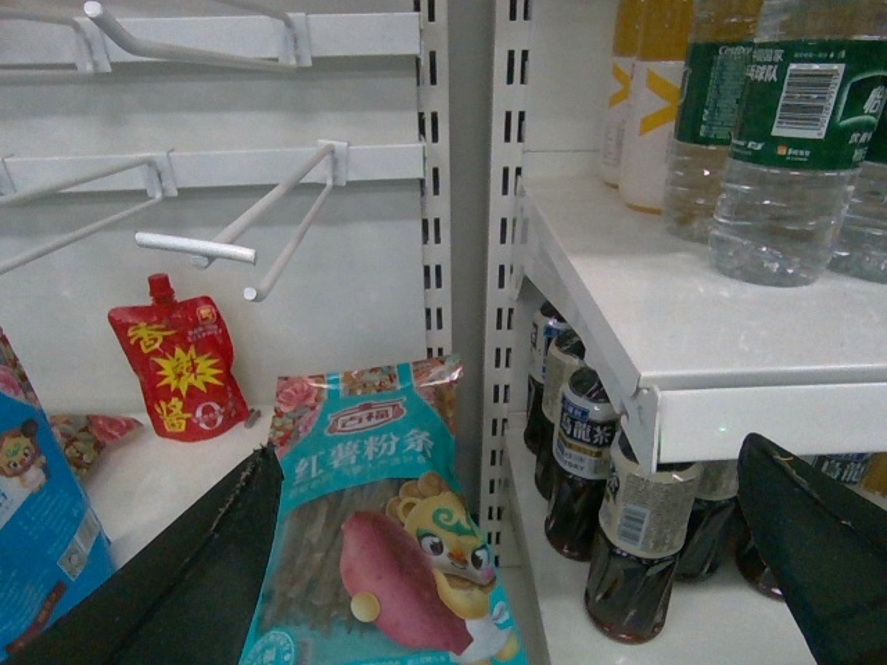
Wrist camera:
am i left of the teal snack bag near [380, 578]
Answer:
no
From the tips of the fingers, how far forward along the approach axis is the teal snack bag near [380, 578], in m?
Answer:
The teal snack bag near [380, 578]: 0.162 metres.
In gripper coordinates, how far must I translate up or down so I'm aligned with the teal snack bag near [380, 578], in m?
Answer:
Move the gripper 0.247 metres down.
